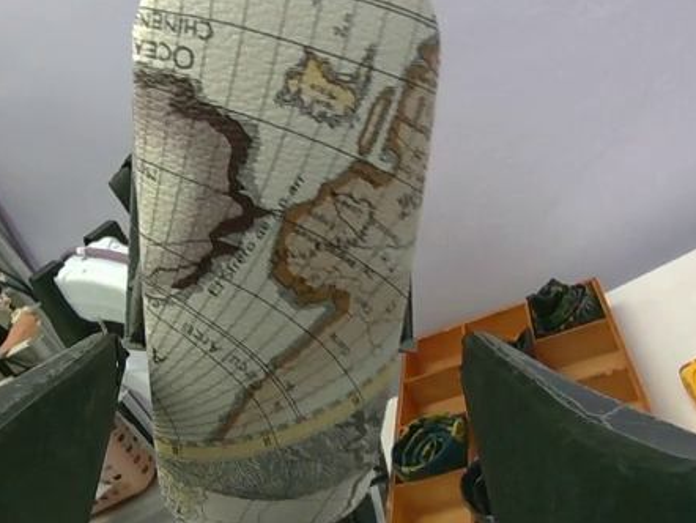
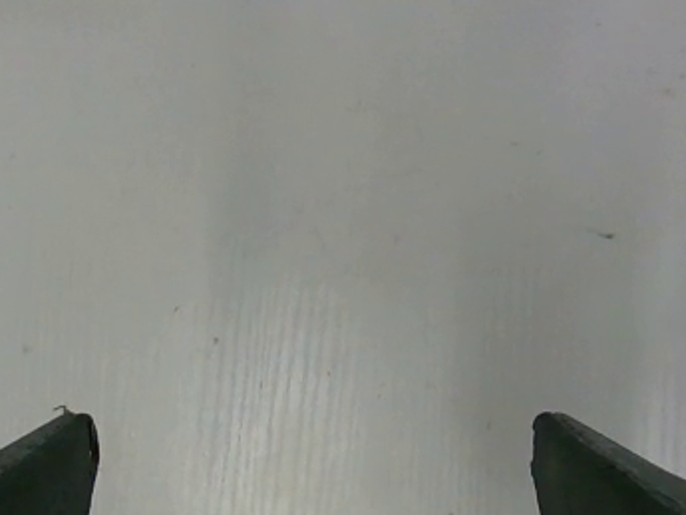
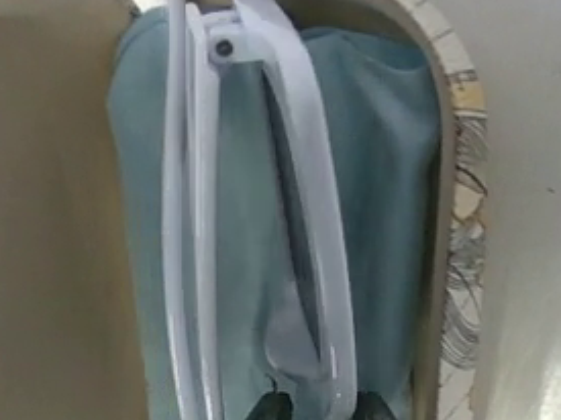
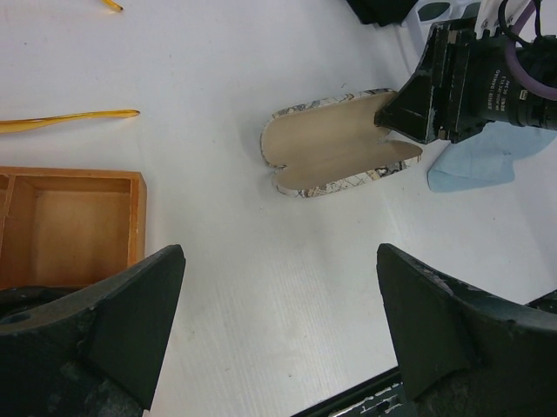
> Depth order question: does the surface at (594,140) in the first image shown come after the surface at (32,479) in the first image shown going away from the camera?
yes
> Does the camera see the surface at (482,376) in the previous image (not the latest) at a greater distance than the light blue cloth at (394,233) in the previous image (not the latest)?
yes
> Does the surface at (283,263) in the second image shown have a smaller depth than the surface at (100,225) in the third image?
no
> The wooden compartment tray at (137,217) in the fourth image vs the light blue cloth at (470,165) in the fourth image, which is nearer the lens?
the wooden compartment tray
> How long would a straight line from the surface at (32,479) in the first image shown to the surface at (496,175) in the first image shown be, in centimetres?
77cm
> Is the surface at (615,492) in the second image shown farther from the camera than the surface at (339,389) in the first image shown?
no
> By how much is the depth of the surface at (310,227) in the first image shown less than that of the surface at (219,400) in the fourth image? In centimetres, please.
17cm
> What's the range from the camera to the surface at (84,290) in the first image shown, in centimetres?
47cm
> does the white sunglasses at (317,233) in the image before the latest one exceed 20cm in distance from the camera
no
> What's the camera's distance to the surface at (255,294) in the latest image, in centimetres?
32cm
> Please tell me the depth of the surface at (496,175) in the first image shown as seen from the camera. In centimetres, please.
81cm
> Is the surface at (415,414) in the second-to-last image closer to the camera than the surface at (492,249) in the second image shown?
yes
